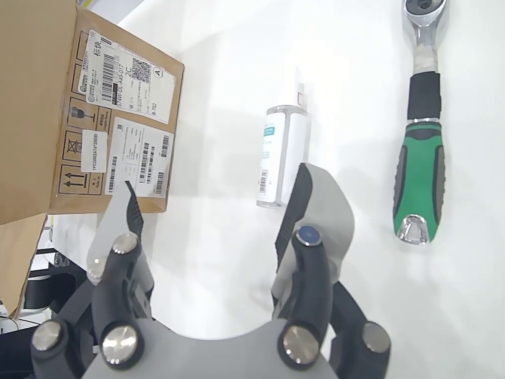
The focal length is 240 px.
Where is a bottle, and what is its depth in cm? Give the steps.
Location: (286, 123)
Endpoints: (275, 207), (288, 104)
Span in pixels = sqrt((288 - 275)**2 + (207 - 104)**2) = 104 px
True span ~ 9.7 cm
Depth = focal length * true span / span in pixels = 240 * 9.7 / 104 = 22.4 cm
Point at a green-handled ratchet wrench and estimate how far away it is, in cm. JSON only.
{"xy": [420, 171], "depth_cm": 16.3}
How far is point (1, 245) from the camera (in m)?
0.334
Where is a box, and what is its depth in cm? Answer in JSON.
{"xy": [74, 105], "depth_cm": 26.8}
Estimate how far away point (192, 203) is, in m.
0.347
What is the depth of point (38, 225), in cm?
25.2
